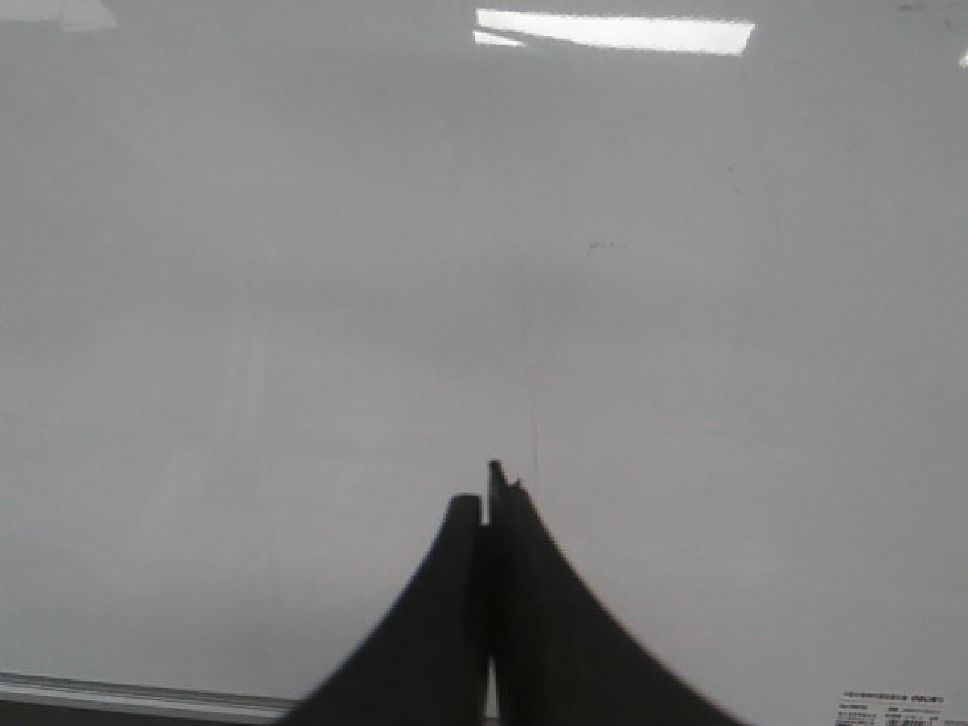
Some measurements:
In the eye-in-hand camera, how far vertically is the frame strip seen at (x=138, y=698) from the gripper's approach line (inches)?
down 9.0
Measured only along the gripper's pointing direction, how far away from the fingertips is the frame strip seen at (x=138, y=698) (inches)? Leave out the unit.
7.7
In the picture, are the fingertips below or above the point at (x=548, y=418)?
below
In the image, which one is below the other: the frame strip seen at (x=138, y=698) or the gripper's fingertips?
the frame strip seen at (x=138, y=698)
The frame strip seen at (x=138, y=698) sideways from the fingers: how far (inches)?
left 6.9
